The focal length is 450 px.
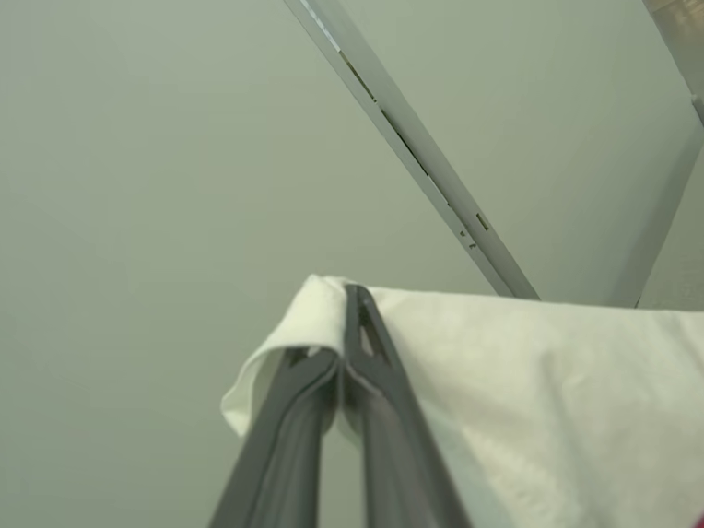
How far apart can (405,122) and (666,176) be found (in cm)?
77.6

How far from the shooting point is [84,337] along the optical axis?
43.5cm

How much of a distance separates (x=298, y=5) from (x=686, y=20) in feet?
9.890

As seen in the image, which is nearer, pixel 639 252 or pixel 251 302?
pixel 251 302

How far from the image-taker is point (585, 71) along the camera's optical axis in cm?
99.7

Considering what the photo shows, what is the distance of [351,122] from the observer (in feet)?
2.202

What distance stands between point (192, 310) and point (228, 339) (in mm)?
55

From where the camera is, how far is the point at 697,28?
2.441m

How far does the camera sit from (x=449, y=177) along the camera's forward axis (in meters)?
0.770

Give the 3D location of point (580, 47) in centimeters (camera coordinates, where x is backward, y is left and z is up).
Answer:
(-99.7, -49.7, 47.3)

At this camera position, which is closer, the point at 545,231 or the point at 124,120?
the point at 124,120

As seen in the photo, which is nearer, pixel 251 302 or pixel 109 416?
pixel 109 416

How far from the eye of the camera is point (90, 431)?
1.406ft

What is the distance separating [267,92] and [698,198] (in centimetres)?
63.6

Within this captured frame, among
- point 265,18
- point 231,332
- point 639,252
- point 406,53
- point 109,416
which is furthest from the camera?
point 639,252

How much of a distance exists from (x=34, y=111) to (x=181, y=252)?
0.668 feet

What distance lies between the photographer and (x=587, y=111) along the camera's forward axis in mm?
979

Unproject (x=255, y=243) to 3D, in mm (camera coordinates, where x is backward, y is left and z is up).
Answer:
(-556, 120, 26)

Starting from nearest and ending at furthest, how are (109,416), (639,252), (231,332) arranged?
(109,416), (231,332), (639,252)

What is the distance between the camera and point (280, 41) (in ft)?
2.000

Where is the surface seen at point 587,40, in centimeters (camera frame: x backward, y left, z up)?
(-101.4, -52.2, 49.8)

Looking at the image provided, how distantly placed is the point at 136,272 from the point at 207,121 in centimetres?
20.3

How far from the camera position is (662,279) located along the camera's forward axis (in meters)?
0.587
